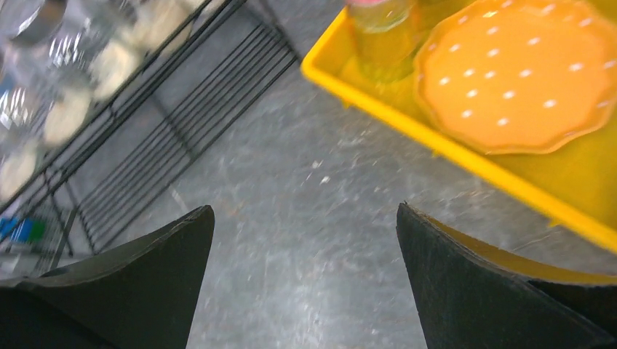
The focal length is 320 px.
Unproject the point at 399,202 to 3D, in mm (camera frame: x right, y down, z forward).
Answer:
(105, 31, 357)

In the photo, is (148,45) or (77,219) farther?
(77,219)

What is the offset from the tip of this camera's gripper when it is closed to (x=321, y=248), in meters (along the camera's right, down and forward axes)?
(0.019, 0.070, 0.223)

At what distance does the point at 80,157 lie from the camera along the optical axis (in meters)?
0.558

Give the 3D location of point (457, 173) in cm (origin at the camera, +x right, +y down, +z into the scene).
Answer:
(16.5, -0.2, 34.4)

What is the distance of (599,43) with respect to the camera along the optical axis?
12.35 inches

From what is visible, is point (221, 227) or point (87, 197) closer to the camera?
point (221, 227)

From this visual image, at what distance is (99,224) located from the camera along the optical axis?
1.639ft

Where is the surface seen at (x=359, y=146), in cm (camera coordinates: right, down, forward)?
(6.6, -3.5, 39.2)

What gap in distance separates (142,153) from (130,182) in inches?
1.95

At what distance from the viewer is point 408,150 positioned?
14.56 inches

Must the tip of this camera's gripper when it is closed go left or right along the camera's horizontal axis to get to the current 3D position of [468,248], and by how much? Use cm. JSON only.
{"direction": "right", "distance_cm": 4.8}

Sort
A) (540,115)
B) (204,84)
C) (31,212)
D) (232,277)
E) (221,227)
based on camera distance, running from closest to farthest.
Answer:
1. (540,115)
2. (232,277)
3. (221,227)
4. (204,84)
5. (31,212)

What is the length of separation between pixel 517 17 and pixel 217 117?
1.331ft

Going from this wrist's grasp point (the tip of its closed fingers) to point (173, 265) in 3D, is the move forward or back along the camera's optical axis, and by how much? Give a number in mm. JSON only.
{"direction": "back", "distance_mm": 44}

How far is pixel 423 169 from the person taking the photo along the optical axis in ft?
1.173

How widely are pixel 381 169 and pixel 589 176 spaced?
199 mm

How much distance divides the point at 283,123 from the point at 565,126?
0.319 meters

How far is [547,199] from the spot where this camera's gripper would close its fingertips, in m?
0.227

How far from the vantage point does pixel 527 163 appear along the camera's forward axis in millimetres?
322

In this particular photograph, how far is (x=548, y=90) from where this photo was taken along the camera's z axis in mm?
322

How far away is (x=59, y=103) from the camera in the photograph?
31.5 cm

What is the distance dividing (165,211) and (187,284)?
38.6cm

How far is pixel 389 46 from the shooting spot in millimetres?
347

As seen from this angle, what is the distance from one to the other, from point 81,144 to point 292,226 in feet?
1.474

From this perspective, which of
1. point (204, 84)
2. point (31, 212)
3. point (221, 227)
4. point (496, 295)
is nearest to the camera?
point (496, 295)

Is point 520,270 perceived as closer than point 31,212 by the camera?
Yes
